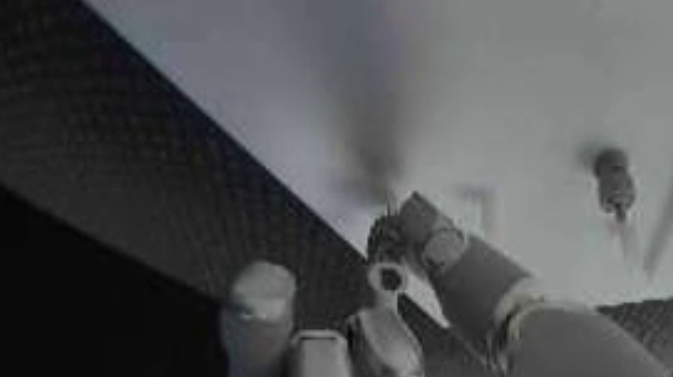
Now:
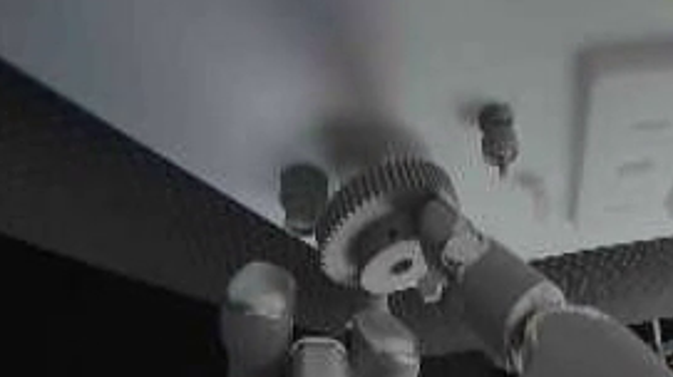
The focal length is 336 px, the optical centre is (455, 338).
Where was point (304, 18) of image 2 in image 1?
[456, 20]
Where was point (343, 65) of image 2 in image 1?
[482, 82]
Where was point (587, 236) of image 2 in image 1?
[662, 287]
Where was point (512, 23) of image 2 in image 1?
[656, 74]
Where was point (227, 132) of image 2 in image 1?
[328, 133]
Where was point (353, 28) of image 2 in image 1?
[505, 45]
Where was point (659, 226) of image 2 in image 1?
out of view
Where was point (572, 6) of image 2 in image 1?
out of view
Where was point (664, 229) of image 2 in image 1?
out of view
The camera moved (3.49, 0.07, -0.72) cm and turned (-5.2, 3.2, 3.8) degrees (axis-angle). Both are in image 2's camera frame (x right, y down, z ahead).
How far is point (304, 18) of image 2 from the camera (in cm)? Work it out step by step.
In image 1: (456, 20)
Lens distortion: too large to triangulate
Estimated depth ≈ 7.3 cm
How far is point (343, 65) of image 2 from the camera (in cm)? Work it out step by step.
In image 1: (482, 82)
Lens distortion: too large to triangulate
Estimated depth ≈ 9.1 cm
